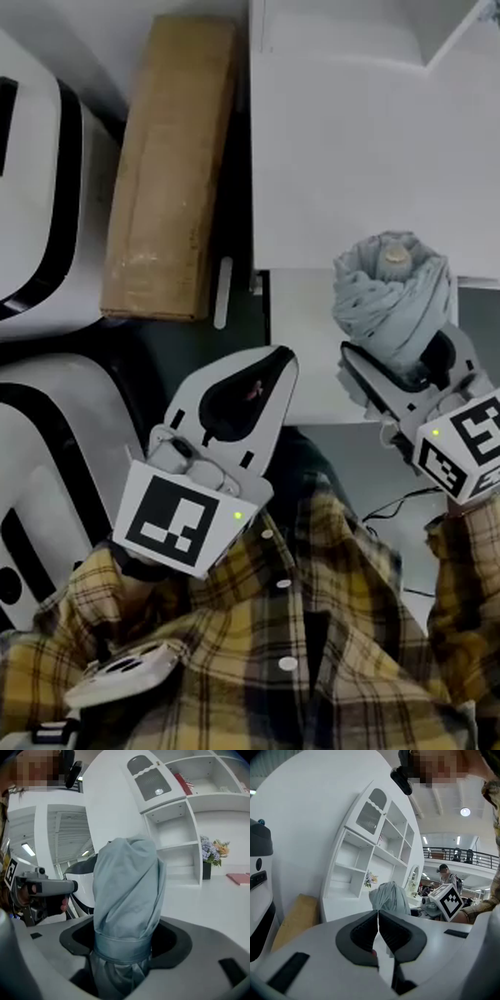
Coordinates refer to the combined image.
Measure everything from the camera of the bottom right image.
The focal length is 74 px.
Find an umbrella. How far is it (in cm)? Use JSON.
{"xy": [390, 898], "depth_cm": 15.5}
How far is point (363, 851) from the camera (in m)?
0.699
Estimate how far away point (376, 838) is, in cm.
58.5
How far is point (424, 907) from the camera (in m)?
0.176
